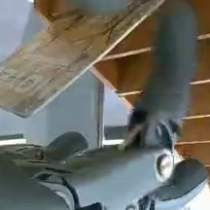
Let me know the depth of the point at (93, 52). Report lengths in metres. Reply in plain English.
The camera is separated from the point at (93, 52) by 0.124 metres.

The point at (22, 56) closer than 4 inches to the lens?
No

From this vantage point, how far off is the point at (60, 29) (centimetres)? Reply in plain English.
From the viewpoint of this photo, the point at (60, 29) is 15.4 centimetres away.

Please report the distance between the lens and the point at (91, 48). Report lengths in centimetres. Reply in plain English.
From where the picture was taken, the point at (91, 48) is about 12.8 centimetres away.

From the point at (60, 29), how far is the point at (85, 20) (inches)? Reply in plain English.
The segment joining the point at (60, 29) and the point at (85, 20) has a length of 0.4 inches.

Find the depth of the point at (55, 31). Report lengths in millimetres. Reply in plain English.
Measured from the camera, the point at (55, 31) is 156 millimetres away.

